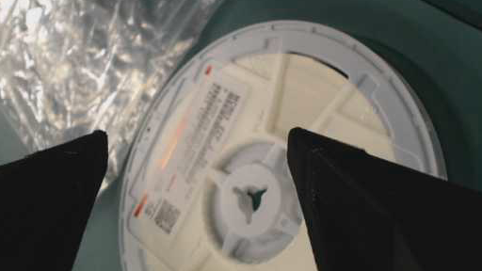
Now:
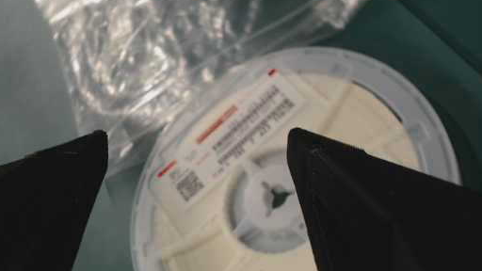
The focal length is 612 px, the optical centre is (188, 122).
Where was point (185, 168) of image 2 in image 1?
[158, 199]
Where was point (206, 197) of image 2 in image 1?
[186, 222]
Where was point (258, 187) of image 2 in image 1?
[231, 195]
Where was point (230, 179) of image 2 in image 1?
[202, 196]
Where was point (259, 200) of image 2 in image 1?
[236, 209]
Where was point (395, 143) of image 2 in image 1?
[348, 102]
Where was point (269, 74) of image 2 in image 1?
[207, 73]
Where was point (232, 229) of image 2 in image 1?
[220, 247]
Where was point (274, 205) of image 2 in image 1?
[254, 208]
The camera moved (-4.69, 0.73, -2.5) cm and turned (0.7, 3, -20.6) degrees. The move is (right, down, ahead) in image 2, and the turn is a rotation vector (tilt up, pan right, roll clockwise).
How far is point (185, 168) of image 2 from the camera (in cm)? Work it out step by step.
Same point in image 1: (158, 199)
Lens distortion: small
Without the rotation = (158, 199) rotated by (-0.7, -3, 20.6) degrees = (100, 186)
Shift in x = 100 - 185 = -85 px
Pixels from centre = 100 - 188 = -88 px
Depth = (focal length * move right - pixels from centre * move ahead) / shift = (612 * (-4.69) - (-88) * (-2.5)) / (-85) = (-2870.28 - 220) / (-85) = -3090.28 / (-85) = 36.4 cm
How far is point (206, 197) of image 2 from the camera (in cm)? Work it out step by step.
Same point in image 1: (186, 222)
Lens distortion: small
Without the rotation = (186, 222) rotated by (-0.7, -3, 20.6) degrees = (118, 217)
Shift in x = 118 - 206 = -88 px
Pixels from centre = 118 - 188 = -70 px
Depth = (focal length * move right - pixels from centre * move ahead) / shift = (612 * (-4.69) - (-70) * (-2.5)) / (-88) = (-2870.28 - 175) / (-88) = -3045.28 / (-88) = 34.6 cm
